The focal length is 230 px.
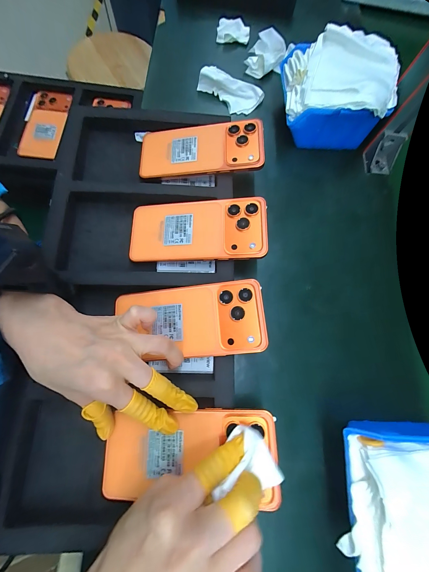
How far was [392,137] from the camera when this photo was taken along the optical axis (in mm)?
319

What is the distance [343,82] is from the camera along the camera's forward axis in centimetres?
28.2

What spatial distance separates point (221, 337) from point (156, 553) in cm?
15.3

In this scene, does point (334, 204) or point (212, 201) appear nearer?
point (212, 201)

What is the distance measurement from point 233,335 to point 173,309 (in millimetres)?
71

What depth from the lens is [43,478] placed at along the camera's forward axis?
219 mm

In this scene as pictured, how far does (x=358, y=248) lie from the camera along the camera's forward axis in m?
0.320

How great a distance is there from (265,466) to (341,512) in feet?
0.399

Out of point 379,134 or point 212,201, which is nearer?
point 212,201

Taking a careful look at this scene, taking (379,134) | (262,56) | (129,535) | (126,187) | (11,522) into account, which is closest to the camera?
(129,535)

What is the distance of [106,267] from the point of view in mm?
268

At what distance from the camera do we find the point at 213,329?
0.788 ft

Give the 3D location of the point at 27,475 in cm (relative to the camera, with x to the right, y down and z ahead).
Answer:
(-17.5, 17.8, 21.5)

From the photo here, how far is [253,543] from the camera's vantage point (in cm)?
14.5

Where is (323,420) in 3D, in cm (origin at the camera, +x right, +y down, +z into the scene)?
(12.2, 15.0, 25.5)

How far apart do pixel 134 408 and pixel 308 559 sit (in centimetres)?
23.2

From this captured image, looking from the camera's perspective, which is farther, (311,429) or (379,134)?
(379,134)

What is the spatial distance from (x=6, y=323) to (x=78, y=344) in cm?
5.8

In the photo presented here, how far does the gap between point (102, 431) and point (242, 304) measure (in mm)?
184

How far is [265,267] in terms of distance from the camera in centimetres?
30.2

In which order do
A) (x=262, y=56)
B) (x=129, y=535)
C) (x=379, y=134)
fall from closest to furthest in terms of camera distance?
(x=129, y=535), (x=379, y=134), (x=262, y=56)

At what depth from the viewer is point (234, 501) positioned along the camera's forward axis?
5.84 inches

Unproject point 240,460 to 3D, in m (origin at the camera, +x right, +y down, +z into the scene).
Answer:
(0.021, 0.140, 0.184)
